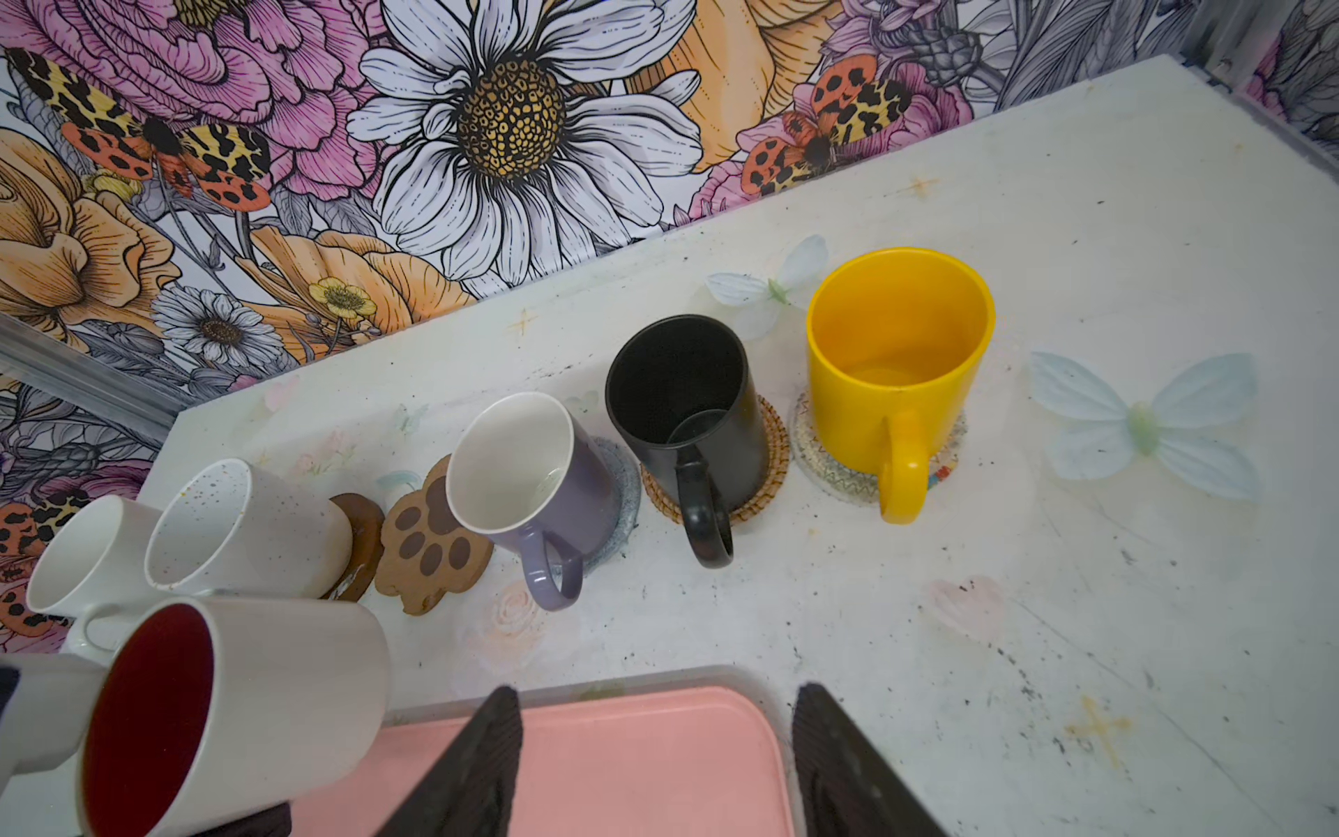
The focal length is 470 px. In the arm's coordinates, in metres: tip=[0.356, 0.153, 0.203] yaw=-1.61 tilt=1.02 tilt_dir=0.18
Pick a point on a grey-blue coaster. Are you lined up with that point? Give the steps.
Grey-blue coaster: at (611, 547)
Where the gripper would land if it went straight down: (766, 722)
Error right in the picture: about -0.097 m
Error up in the picture: about 0.100 m
Picture right, in the arm's axes = (cos(yaw), sin(yaw)) = (cos(-1.61), sin(-1.61)) = (-0.039, -0.999)
Picture up, in the arm's axes = (-sin(yaw), cos(yaw)) = (0.999, -0.039)
Move = error right * picture right + error up * picture up = -0.097 * (-0.039, -0.999) + 0.100 * (0.999, -0.039) = (0.104, 0.093) m
Goal = tip + move = (0.356, 0.153) + (0.104, 0.093) = (0.460, 0.246) m
Length of the move = sqrt(0.104^2 + 0.093^2) = 0.140 m
Lined up (within 0.02 m)? 0.140 >= 0.02, so no
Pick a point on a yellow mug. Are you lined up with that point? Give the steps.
Yellow mug: at (904, 306)
Where the gripper would land if it went straight down: (766, 722)
Error right in the picture: about 0.106 m
Error up in the picture: about 0.185 m
Picture right, in the arm's axes = (cos(yaw), sin(yaw)) = (cos(-1.61), sin(-1.61)) = (-0.039, -0.999)
Picture up, in the arm's axes = (-sin(yaw), cos(yaw)) = (0.999, -0.039)
Move = error right * picture right + error up * picture up = 0.106 * (-0.039, -0.999) + 0.185 * (0.999, -0.039) = (0.181, -0.113) m
Goal = tip + move = (0.356, 0.153) + (0.181, -0.113) = (0.537, 0.040) m
Length of the move = sqrt(0.181^2 + (-0.113)^2) = 0.213 m
Lined up (within 0.02 m)? 0.213 >= 0.02, so no
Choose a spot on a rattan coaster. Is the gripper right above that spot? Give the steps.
Rattan coaster: at (778, 440)
Where the gripper would land if it went straight down: (766, 722)
Error right in the picture: about 0.027 m
Error up in the picture: about 0.158 m
Picture right, in the arm's axes = (cos(yaw), sin(yaw)) = (cos(-1.61), sin(-1.61)) = (-0.039, -0.999)
Picture up, in the arm's axes = (-sin(yaw), cos(yaw)) = (0.999, -0.039)
Move = error right * picture right + error up * picture up = 0.027 * (-0.039, -0.999) + 0.158 * (0.999, -0.039) = (0.157, -0.033) m
Goal = tip + move = (0.356, 0.153) + (0.157, -0.033) = (0.513, 0.120) m
Length of the move = sqrt(0.157^2 + (-0.033)^2) = 0.160 m
Lined up (within 0.02 m)? 0.160 >= 0.02, so no
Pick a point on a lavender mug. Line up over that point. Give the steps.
Lavender mug: at (532, 440)
Where the gripper would land if it went straight down: (766, 722)
Error right in the picture: about -0.135 m
Error up in the picture: about 0.160 m
Picture right, in the arm's axes = (cos(yaw), sin(yaw)) = (cos(-1.61), sin(-1.61)) = (-0.039, -0.999)
Picture up, in the arm's axes = (-sin(yaw), cos(yaw)) = (0.999, -0.039)
Move = error right * picture right + error up * picture up = -0.135 * (-0.039, -0.999) + 0.160 * (0.999, -0.039) = (0.165, 0.129) m
Goal = tip + move = (0.356, 0.153) + (0.165, 0.129) = (0.521, 0.282) m
Length of the move = sqrt(0.165^2 + 0.129^2) = 0.209 m
Already lined up (within 0.02 m)? 0.209 >= 0.02, so no
